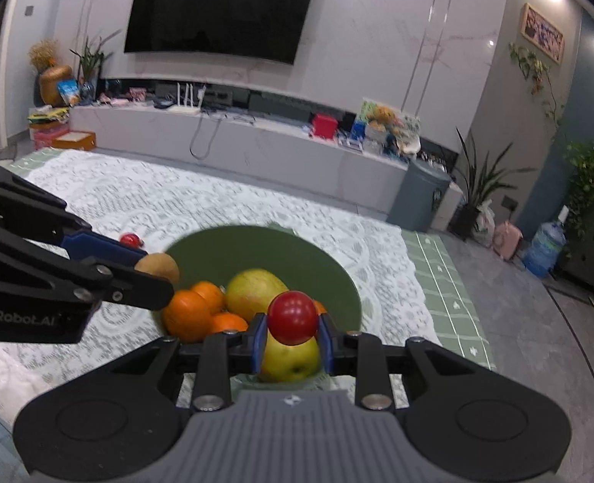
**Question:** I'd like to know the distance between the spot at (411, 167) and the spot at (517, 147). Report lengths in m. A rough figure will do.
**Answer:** It's about 1.02 m.

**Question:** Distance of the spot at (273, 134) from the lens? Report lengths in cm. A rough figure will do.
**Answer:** 151 cm or so.

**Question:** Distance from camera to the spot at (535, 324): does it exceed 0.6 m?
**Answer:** Yep.

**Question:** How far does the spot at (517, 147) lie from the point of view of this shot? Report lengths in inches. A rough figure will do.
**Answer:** About 59 in from the camera.

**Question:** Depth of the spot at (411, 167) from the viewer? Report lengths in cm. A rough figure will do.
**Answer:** The spot at (411, 167) sits about 139 cm away.

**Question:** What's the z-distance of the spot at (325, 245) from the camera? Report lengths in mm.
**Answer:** I'd estimate 477 mm.

